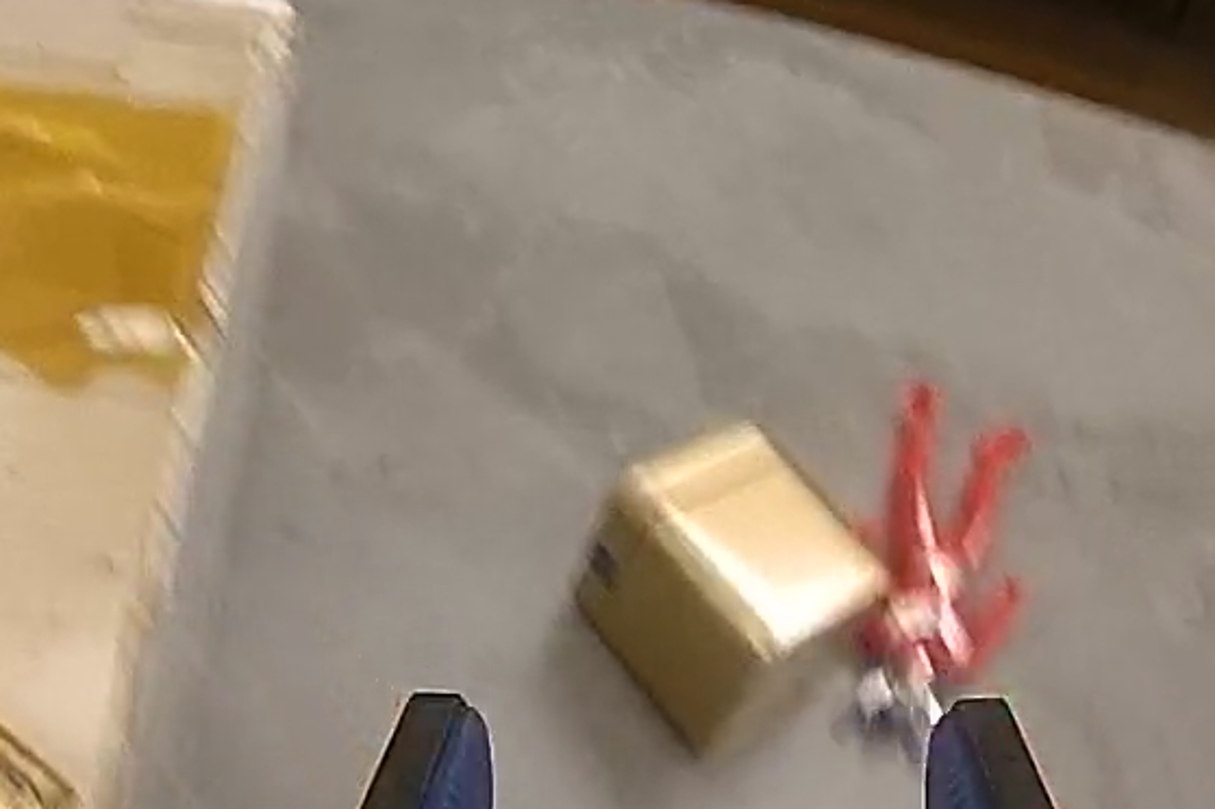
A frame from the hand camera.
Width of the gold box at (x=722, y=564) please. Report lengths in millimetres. 59 millimetres.
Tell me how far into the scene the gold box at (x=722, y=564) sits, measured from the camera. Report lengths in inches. 11.2 inches.
